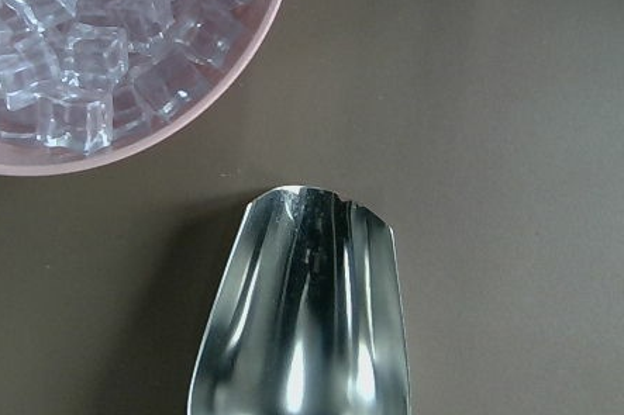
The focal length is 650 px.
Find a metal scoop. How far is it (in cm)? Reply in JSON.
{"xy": [300, 376], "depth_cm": 30.2}
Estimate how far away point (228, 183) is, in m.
0.33
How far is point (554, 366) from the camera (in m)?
0.33
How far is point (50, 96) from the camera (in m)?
0.29
